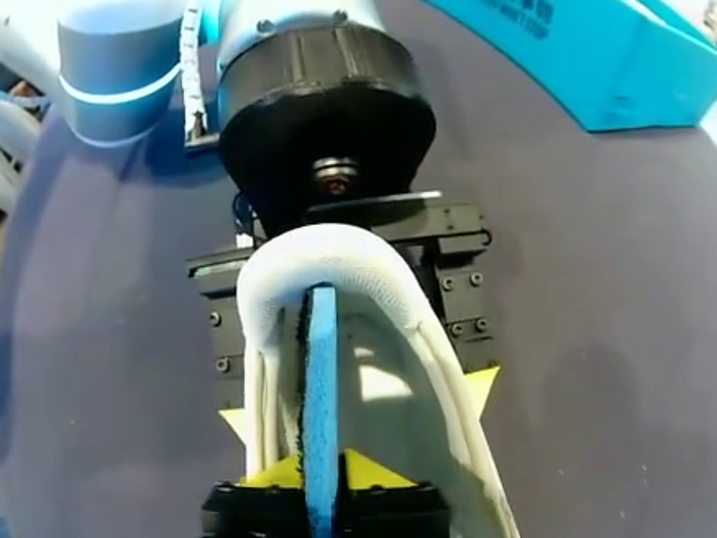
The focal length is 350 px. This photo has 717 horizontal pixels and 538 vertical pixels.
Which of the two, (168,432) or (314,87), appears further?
(168,432)

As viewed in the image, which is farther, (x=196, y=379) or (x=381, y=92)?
(x=196, y=379)

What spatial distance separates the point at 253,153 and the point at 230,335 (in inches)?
3.10

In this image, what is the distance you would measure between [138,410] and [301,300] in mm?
170

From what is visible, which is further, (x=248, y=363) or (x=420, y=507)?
(x=248, y=363)

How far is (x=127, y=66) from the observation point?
0.16 m

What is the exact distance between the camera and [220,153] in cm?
9.4

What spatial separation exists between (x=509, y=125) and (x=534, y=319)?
166 millimetres

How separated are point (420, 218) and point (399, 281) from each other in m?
0.06

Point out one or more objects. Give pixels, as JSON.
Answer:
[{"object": "shoe", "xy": [461, 465]}, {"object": "blue insole", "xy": [320, 389]}]

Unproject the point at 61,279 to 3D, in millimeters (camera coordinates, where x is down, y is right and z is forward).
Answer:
(-3, -264, 226)

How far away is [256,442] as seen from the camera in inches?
3.71

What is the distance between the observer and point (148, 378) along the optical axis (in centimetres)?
18.3

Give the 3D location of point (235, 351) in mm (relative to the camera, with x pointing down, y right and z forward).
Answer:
(34, -51, 134)

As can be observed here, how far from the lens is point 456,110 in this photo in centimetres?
26.2

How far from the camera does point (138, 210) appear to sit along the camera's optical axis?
0.24m

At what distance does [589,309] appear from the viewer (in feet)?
0.61

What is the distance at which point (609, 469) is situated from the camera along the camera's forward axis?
14.1cm
